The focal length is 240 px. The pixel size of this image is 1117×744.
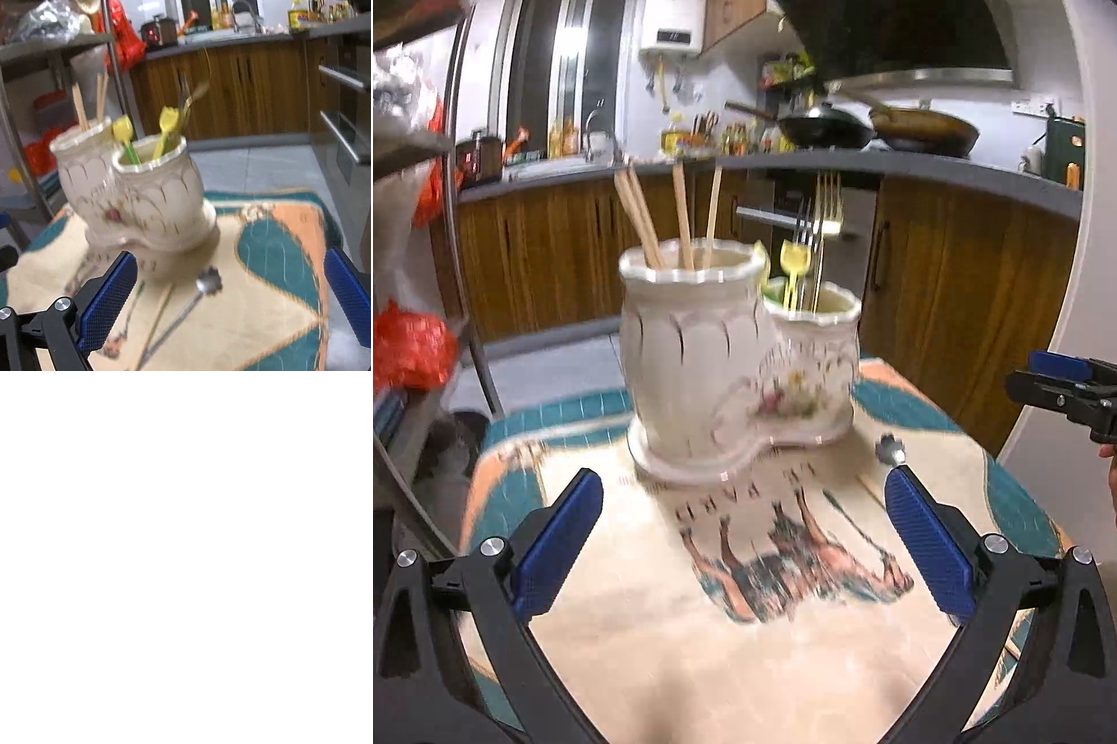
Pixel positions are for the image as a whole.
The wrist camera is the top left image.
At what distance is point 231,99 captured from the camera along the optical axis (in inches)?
59.32

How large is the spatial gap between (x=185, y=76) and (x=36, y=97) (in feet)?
3.208

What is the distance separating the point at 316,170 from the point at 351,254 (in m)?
0.676

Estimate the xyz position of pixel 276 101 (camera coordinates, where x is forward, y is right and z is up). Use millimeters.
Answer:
(1422, 572, 558)

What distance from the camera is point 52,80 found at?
946mm

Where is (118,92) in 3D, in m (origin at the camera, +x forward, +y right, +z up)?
(0.920, -0.287, 0.376)

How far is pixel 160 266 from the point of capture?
0.266 meters

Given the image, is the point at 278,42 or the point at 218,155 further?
the point at 218,155

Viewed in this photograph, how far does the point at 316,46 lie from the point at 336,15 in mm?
635

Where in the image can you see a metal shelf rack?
[35, 56]

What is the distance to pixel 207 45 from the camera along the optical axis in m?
1.344

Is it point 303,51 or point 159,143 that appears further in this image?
point 303,51

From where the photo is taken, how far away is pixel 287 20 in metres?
1.479

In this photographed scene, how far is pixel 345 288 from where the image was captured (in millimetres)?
75

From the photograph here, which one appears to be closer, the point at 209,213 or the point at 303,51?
the point at 209,213

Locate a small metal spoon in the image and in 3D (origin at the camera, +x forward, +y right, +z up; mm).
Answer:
[192,307], at (209, 3, -115)

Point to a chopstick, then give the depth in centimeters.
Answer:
(145, 343), 18.4 centimeters

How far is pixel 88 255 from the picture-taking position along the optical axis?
30.8 cm

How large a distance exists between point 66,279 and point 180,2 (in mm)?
2340

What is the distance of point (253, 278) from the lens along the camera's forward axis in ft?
0.717
